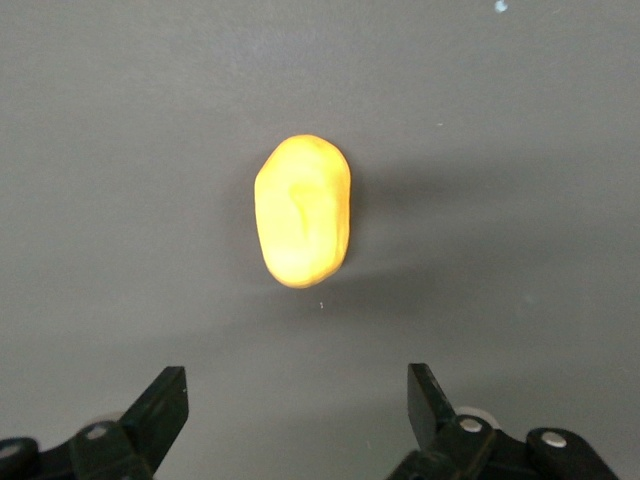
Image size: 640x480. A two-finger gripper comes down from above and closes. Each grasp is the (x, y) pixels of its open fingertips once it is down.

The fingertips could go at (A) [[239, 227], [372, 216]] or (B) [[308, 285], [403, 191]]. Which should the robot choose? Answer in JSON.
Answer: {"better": "A", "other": "slips"}

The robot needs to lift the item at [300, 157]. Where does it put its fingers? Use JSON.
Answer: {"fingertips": [[242, 207], [364, 210]]}

